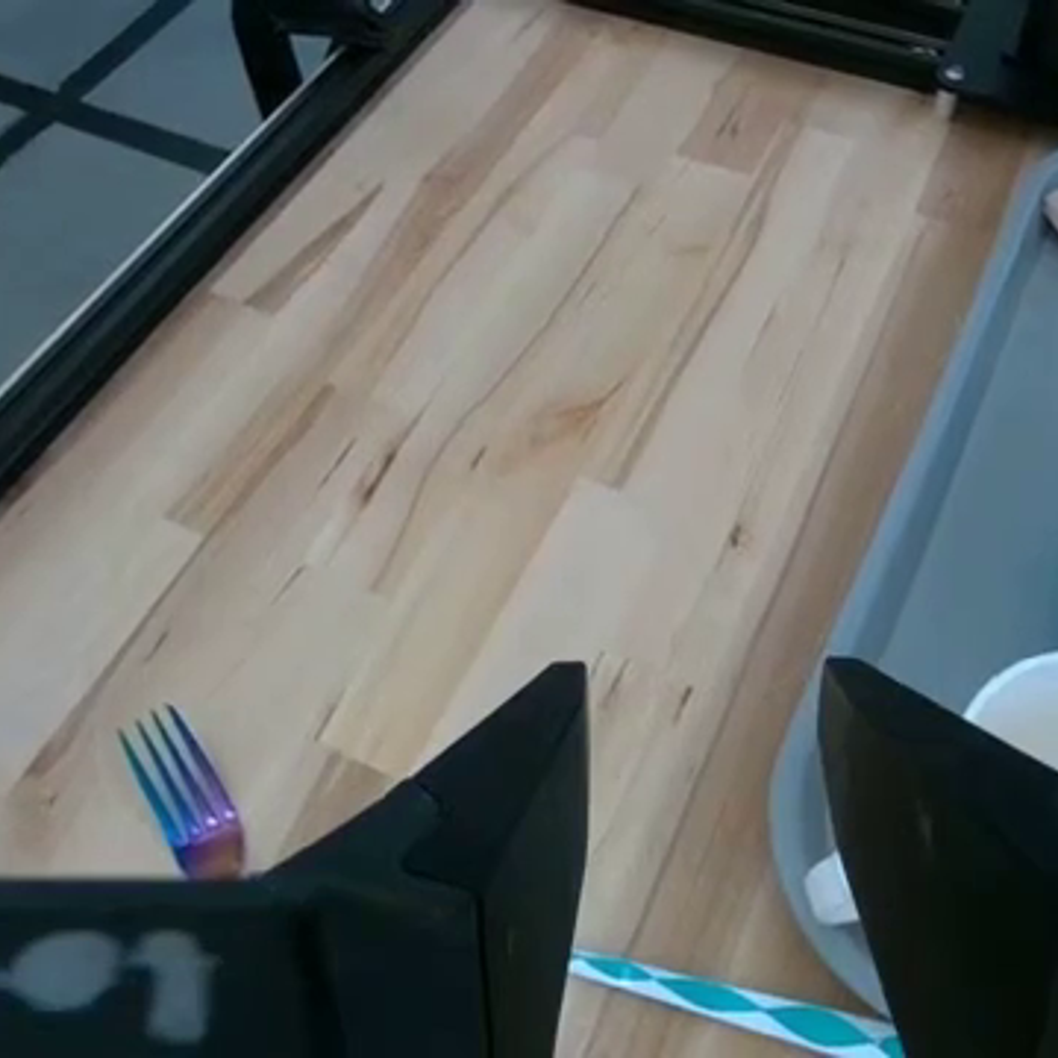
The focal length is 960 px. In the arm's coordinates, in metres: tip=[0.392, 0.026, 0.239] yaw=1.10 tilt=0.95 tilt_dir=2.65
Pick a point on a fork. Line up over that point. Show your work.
Fork: at (186, 794)
Spot straight below the gripper: (644, 1016)
Gap right in the image ≈ -0.165 m
Gap up in the image ≈ 0.071 m
Image right, in the arm's axes = (cos(yaw), sin(yaw)) = (cos(1.10), sin(1.10)) = (0.454, 0.891)
Image up, in the arm's axes = (-sin(yaw), cos(yaw)) = (-0.891, 0.454)
Move = gap right × image right + gap up × image up = -0.165 × (0.454, 0.891) + 0.071 × (-0.891, 0.454) = (-0.138, -0.115) m
Goal = tip + move = (0.392, 0.026) + (-0.138, -0.115) = (0.254, -0.089) m
Length of the move = √((-0.138)² + (-0.115)²) = 0.180 m
Lined up before the move (within 0.02 m)? 0.180 ≥ 0.02, so no
